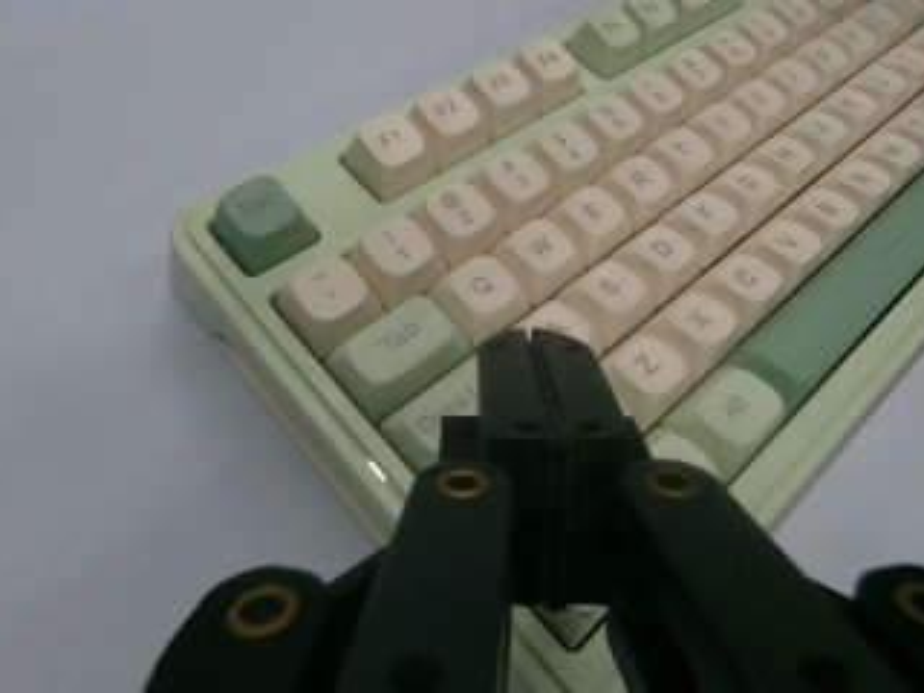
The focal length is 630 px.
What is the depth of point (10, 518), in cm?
13.9
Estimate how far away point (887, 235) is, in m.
0.162
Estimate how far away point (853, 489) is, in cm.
15.3
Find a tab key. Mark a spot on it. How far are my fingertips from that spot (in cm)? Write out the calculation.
Where the fingertips would meet: pixel (515, 388), depth ~ 11.4 cm
Tab key: pixel (402, 347), depth ~ 13.1 cm
Ahead = object depth - fingertip depth = 13.1 - 11.4 = 1.7 cm
Right of the fingertips ~ -2.2 cm
Down from the fingertips ~ -0.7 cm
Total distance = sqrt(ahead**2 + right**2 + down**2) = sqrt(1.7**2 + (-2.2)**2 + (-0.7)**2) = 2.9 cm
